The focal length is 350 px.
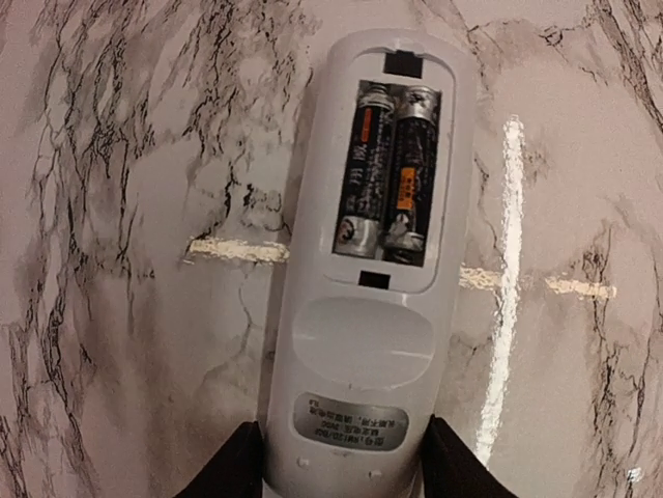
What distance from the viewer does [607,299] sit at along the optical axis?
0.311 feet

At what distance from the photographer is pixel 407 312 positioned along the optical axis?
0.258ft

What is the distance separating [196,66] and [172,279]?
76mm

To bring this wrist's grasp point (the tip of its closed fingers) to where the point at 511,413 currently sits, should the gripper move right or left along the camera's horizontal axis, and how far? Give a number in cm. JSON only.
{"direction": "right", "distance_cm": 5.4}

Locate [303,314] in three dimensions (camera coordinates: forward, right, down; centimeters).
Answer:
(8.2, -0.8, 1.4)

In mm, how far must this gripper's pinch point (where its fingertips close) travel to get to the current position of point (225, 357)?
42

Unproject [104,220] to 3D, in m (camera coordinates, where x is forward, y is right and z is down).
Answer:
(0.105, -0.083, -0.013)

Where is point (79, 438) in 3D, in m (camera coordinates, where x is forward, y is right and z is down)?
(0.100, -0.103, 0.072)

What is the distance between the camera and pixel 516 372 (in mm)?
95

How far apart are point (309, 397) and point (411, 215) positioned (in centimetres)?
5.0

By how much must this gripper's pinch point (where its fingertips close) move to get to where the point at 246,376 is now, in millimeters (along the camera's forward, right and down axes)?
(6, -29, -17)

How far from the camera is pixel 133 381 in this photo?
101 millimetres

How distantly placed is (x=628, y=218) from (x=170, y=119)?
167 millimetres

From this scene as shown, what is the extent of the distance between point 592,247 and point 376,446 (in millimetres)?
93

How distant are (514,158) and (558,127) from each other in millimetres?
24

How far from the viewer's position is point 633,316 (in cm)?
9.4

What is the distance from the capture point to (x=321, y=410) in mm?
79

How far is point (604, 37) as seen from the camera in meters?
0.10

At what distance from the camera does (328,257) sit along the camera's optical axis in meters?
0.08

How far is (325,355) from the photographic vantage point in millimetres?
81

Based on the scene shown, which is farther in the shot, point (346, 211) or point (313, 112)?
point (313, 112)

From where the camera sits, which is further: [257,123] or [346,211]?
[257,123]

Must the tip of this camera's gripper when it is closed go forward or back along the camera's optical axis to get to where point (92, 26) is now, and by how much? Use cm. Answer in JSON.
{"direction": "forward", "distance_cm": 2.0}

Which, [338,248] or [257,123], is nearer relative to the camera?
[338,248]

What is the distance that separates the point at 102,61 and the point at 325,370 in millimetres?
151
